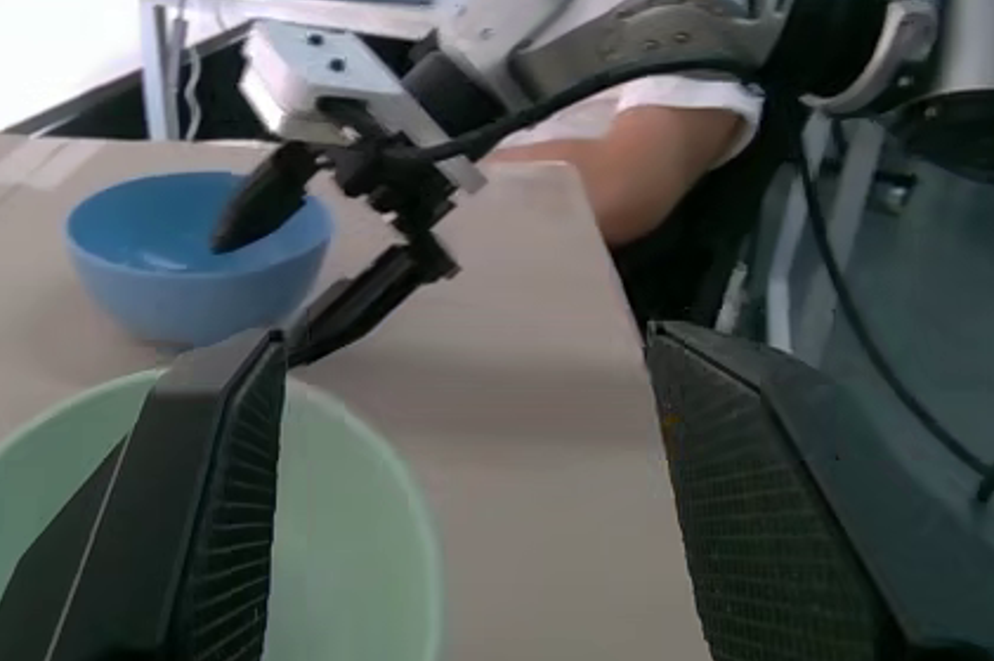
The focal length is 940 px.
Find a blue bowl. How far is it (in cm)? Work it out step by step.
Position in the image: (211, 305)
Opposite edges: (72, 259), (322, 259)
Span in the image = 322 - 72 = 250 px
Real span: about 11.8 cm
Distance = focal length * real span / span in the image = 940 * 11.8 / 250 = 44.4 cm
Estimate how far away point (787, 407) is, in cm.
7.3
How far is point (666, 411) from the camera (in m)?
0.10
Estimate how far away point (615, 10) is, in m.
0.34
